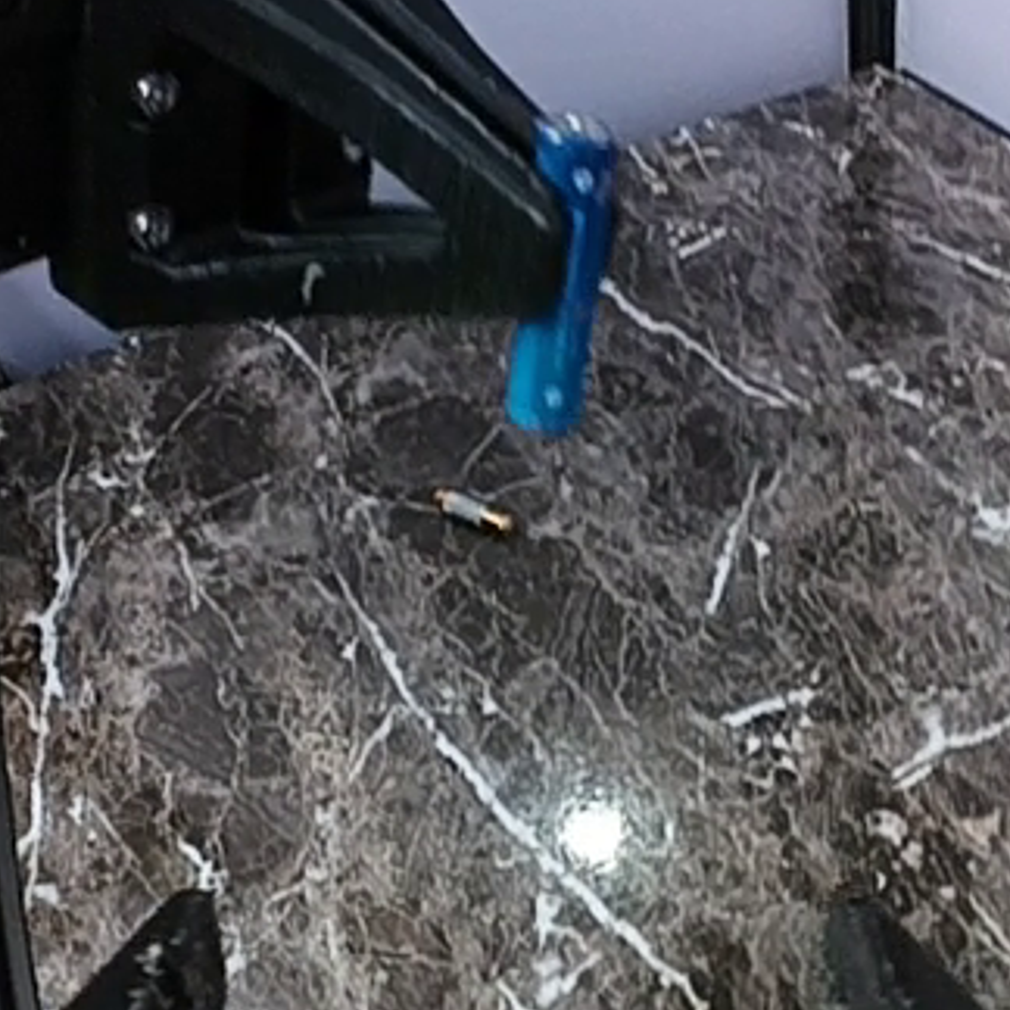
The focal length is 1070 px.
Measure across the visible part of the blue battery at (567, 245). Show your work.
True size ≈ 4.1 cm
Endpoints: (546, 435), (582, 119)
Apparent size = √((582 - 546)² + (435 - 119)²) = 318 px
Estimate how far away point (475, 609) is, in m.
0.467
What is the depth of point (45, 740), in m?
0.444
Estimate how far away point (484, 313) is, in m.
0.132
